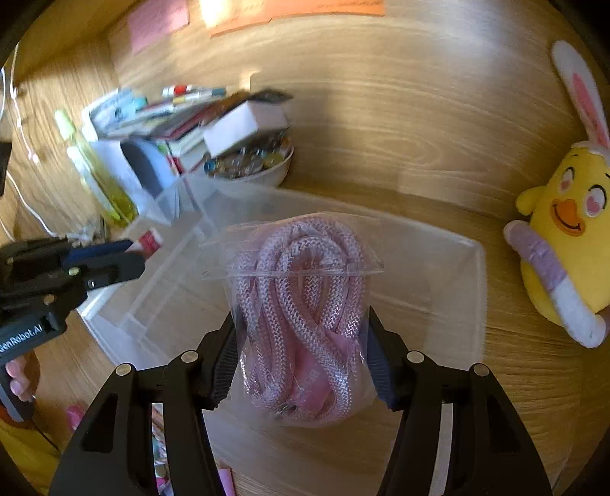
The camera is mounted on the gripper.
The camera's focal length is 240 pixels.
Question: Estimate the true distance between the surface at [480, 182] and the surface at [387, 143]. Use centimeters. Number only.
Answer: 12.4

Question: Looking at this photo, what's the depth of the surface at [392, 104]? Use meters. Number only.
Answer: 0.196

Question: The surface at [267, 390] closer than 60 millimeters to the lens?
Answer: Nope.

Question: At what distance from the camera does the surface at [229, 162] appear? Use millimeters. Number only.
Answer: 237

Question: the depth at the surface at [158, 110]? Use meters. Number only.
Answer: 0.195

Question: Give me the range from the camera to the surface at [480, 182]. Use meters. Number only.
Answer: 0.208

